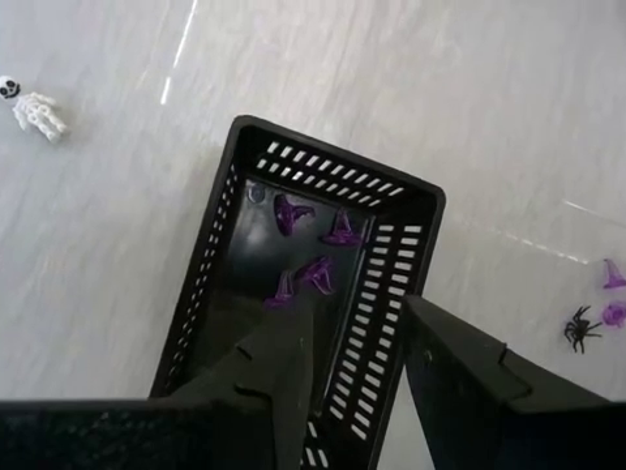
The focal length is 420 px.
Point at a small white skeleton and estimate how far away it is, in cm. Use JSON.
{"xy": [34, 112], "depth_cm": 20.0}
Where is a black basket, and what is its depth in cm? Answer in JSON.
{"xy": [278, 161], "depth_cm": 21.7}
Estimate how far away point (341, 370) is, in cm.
24.5
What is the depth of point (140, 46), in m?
0.222
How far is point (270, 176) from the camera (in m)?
0.235
